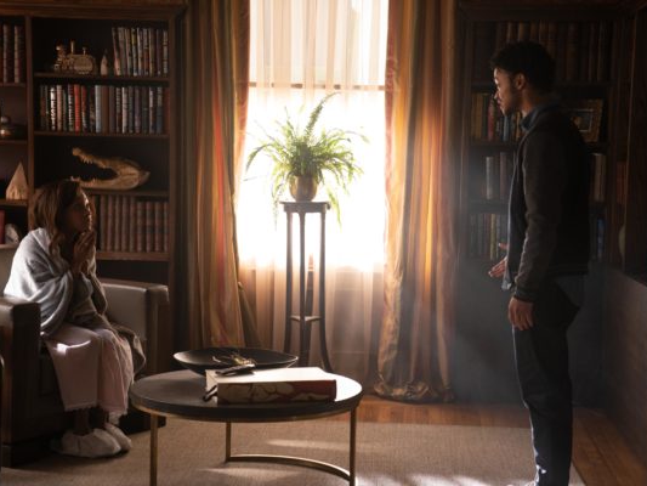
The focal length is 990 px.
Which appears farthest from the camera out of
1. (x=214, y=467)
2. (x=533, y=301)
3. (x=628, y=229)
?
(x=628, y=229)

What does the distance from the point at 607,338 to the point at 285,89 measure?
6.44 feet

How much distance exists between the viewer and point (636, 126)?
14.1 feet

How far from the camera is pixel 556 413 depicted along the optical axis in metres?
3.10

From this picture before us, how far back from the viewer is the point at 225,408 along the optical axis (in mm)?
2946

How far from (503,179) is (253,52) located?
4.58 ft

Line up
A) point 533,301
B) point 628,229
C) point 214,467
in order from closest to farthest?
1. point 533,301
2. point 214,467
3. point 628,229

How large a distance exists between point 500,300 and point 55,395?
7.33 feet

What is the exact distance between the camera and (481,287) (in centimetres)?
491

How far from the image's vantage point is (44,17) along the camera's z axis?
4.89m

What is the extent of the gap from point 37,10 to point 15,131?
634 mm

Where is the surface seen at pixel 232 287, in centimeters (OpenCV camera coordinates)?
(-45, 22, 496)

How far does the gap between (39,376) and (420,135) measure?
7.19 feet

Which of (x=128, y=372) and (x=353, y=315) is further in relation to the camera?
(x=353, y=315)

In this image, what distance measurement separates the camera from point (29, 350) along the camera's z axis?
3.58 meters

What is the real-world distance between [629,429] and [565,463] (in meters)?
1.12

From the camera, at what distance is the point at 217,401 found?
3.00 meters

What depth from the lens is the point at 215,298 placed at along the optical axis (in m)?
5.00

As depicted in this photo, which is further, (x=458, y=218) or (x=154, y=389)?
(x=458, y=218)

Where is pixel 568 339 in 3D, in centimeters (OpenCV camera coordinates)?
(117, 46, 475)

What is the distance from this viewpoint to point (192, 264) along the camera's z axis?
500cm

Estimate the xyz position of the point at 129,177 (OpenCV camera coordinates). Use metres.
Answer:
(-0.97, -0.32, 4.97)
